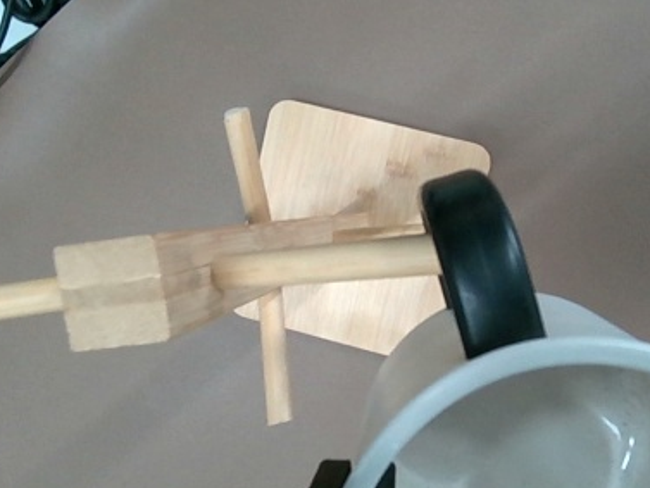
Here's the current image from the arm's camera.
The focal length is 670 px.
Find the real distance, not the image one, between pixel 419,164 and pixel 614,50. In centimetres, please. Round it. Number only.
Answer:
15
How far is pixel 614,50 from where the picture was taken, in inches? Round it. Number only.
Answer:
17
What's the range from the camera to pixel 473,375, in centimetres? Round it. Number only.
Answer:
12
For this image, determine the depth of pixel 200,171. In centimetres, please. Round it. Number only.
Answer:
51
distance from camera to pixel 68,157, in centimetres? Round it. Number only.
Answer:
54
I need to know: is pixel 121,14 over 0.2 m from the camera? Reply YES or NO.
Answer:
YES.
